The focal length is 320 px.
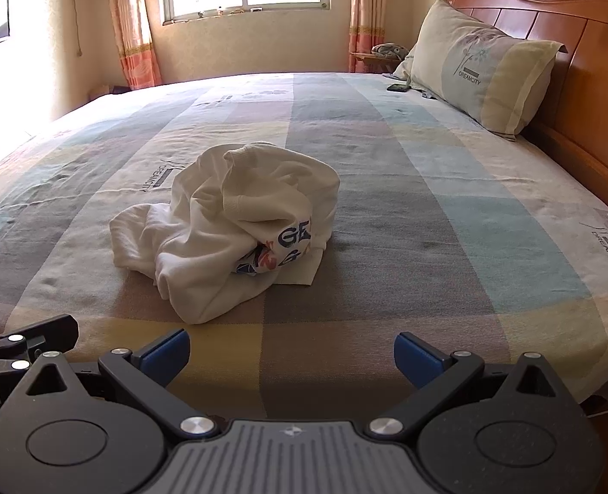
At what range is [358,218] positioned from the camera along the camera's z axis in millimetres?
417

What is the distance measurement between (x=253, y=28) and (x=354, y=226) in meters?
2.509

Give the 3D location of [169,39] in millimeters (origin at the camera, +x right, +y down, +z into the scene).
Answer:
(-1117, -1780, 2127)

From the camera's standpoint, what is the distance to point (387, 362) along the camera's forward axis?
10.07 inches

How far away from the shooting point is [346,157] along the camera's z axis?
1.870 feet

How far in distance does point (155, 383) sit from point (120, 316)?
27.2 centimetres

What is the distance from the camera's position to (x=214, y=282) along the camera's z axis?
0.271 m

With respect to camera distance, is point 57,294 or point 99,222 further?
point 99,222

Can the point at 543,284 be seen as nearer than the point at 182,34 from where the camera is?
Yes

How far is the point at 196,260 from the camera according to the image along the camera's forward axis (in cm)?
26.5

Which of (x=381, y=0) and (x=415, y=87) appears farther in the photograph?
(x=381, y=0)

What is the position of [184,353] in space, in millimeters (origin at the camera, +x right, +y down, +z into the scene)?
(-49, 43, 120)

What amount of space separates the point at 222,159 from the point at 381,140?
43.0 cm

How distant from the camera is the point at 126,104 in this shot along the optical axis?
1150 mm

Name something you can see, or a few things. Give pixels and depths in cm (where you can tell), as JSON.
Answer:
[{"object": "garment", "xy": [227, 222], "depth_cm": 29.6}, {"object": "wooden headboard", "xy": [583, 50]}, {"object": "pillow", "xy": [476, 75], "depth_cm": 75.0}]

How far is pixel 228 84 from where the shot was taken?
1.273 meters

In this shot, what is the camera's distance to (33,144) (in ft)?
2.922

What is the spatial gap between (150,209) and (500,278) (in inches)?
16.40
